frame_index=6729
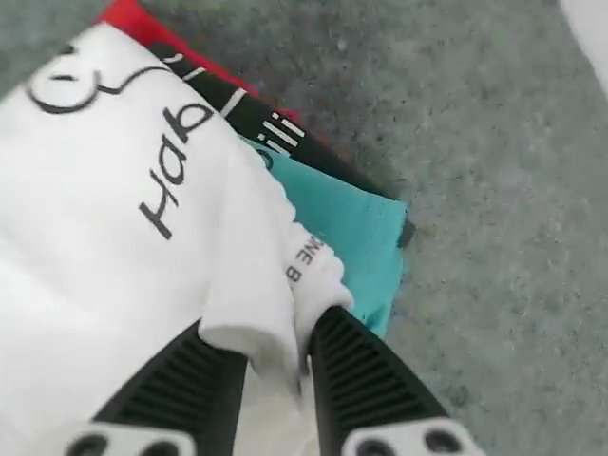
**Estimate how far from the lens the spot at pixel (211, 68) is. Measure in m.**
0.222 m

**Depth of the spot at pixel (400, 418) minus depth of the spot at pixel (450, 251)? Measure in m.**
-0.182 m

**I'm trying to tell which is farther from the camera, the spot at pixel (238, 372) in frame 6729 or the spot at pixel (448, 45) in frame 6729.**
the spot at pixel (448, 45) in frame 6729

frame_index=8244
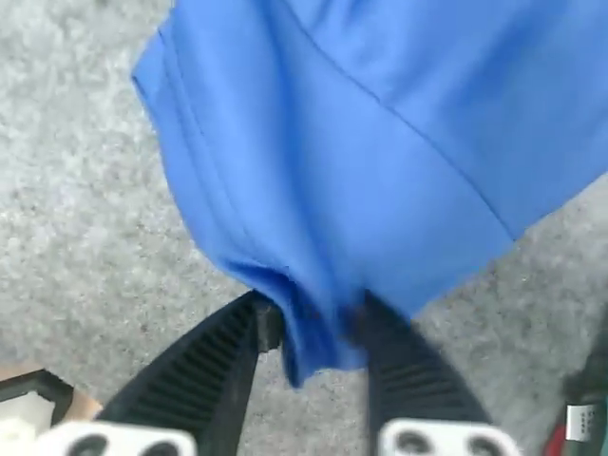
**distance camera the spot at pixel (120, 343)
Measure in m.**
0.156 m

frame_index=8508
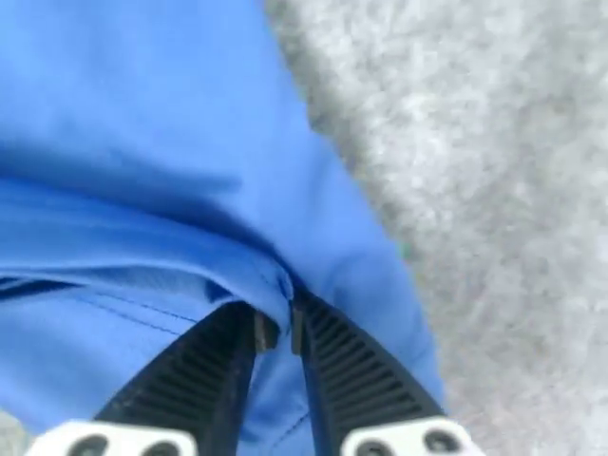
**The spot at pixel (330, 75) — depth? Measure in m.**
0.118 m

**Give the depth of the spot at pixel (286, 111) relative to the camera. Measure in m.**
0.114 m

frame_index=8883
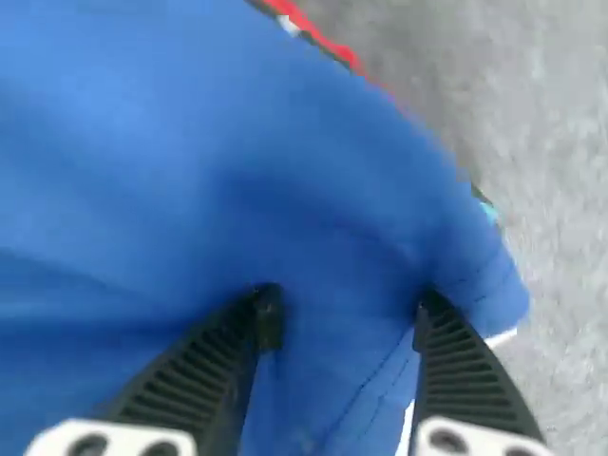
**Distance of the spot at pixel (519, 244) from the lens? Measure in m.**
0.204 m

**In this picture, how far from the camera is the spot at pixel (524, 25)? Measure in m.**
0.188 m

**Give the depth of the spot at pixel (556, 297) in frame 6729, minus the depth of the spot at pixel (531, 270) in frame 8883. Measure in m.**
0.074 m

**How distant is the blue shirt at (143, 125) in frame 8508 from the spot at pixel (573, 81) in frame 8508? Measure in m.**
0.124 m

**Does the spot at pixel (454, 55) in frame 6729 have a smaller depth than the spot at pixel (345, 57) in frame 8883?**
no

